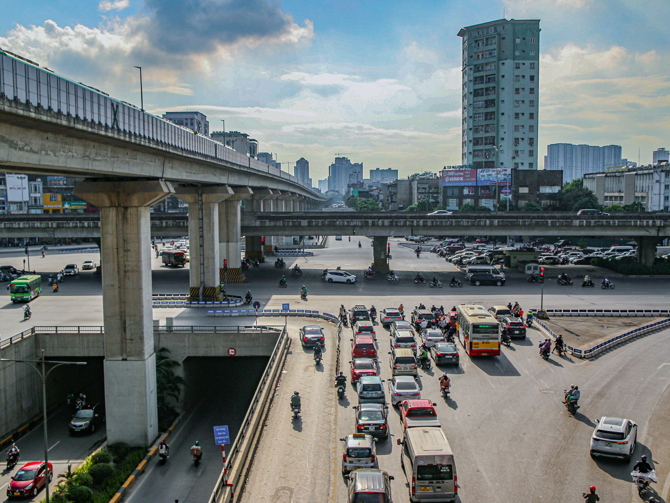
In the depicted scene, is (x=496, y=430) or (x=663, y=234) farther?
(x=663, y=234)

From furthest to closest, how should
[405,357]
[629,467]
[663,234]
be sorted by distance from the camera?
[663,234] > [405,357] > [629,467]

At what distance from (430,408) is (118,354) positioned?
17396 mm

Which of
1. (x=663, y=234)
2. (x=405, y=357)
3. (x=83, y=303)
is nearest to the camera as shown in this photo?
(x=405, y=357)

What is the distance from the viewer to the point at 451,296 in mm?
50530

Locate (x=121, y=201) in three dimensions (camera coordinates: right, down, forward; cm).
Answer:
(-1135, -264, 2920)

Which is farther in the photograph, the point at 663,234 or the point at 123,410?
the point at 663,234

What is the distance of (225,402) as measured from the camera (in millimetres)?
37973

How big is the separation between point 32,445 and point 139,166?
1711 cm

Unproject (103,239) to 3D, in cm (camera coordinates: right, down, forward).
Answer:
(-1226, -62, 2915)

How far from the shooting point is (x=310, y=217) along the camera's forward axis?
6799cm

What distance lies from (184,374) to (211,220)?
49.9ft

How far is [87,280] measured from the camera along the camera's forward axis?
62455mm

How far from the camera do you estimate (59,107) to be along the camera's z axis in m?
20.8

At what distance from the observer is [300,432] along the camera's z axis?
21890mm

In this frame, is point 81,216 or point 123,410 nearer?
point 123,410

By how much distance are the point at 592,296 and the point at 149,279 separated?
39.6 metres

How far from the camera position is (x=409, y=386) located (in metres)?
24.4

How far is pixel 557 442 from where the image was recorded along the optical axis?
20584 millimetres

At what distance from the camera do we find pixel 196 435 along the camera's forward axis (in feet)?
105

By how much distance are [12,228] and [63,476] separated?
49658mm

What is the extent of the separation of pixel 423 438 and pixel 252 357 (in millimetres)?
22102

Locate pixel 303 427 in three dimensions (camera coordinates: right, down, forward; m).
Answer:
(-1.30, 7.22, 22.37)
